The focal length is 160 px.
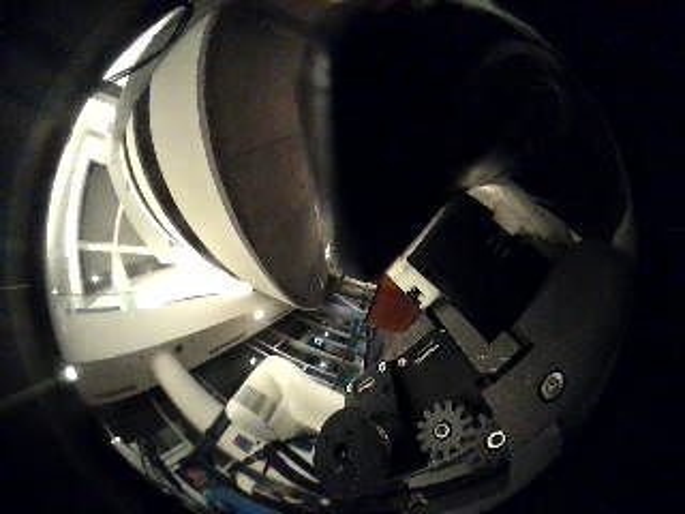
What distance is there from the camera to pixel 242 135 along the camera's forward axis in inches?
43.29

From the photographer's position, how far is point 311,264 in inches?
145.27

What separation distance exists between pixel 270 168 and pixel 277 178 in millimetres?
183

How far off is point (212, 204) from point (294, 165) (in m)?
1.158

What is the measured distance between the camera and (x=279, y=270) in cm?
254.1

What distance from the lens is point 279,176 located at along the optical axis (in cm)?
180.3

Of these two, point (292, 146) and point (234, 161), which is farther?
point (292, 146)

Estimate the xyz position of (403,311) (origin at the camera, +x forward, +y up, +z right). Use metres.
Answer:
(2.685, -1.037, 1.128)

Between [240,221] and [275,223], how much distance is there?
1.923 ft

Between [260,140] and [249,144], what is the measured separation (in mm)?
147

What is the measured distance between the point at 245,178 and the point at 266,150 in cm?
39.3

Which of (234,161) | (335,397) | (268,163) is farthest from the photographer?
(268,163)

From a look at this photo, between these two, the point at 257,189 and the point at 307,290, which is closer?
the point at 257,189

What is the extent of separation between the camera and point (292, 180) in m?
2.066

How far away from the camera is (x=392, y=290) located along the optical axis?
2.558 m

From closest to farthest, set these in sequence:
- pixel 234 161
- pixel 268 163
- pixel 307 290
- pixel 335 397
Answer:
pixel 335 397 < pixel 234 161 < pixel 268 163 < pixel 307 290

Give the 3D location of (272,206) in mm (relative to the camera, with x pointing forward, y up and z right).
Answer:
(1911, 579, -833)

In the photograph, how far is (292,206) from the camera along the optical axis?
2.299 m

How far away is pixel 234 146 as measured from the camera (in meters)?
1.078

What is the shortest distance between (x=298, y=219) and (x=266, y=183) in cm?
98.4

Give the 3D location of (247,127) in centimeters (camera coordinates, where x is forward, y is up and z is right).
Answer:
(109.1, 112.1, -82.4)

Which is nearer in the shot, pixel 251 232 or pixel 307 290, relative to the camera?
pixel 251 232

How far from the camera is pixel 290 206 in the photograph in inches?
88.84
